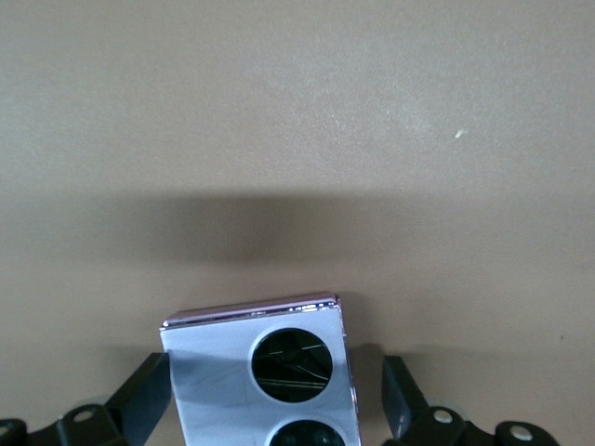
Estimate depth: the lavender-white phone located at (215, 373). (Unit: inches) Answer: 6 in.
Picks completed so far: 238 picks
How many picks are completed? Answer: 238 picks have been completed.
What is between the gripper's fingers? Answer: A pale lavender-white object with two dark round lenses, likely a phone, is between the fingers.
please estimate depth for pixel (434, 223)
(Unit: inches) Answer: 6 in.
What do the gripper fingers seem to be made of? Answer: They seem to be made of black plastic with metal screws or pins.
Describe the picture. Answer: A pale, phone-like object with dark circular lenses and a shiny pinkish edge sits between two black gripper fingers, against a plain beige surface with soft shadows.
I need to know if pixel (576, 272) is closer than 4 in to the camera. Answer: No.
